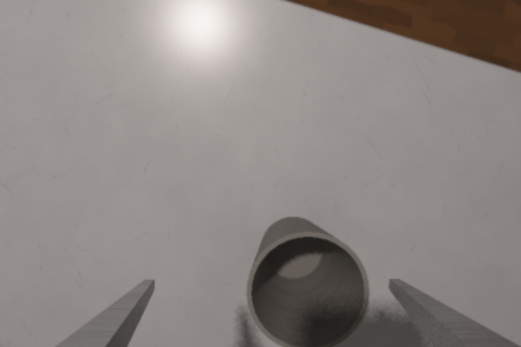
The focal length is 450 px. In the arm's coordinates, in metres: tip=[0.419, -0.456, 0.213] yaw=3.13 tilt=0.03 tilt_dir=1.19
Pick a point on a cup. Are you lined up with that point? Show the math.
Cup: at (306, 286)
Where the gripper would land: (258, 190)
Gap right in the picture ≈ 0.036 m
Gap up in the picture ≈ -0.073 m
Picture right, in the arm's axes = (cos(yaw), sin(yaw)) = (cos(3.13), sin(3.13)) = (-1.000, 0.012)
Picture up, in the arm's axes = (-sin(yaw), cos(yaw)) = (-0.012, -1.000)
Move = gap right × picture right + gap up × picture up = 0.036 × (-1.000, 0.012) + (-0.073) × (-0.012, -1.000) = (-0.035, 0.073) m
Goal = tip + move = (0.419, -0.456) + (-0.035, 0.073) = (0.384, -0.383) m
Length of the move = √((-0.035)² + 0.073²) = 0.081 m
Lined up (within 0.02 m)? 0.081 ≥ 0.02, so no
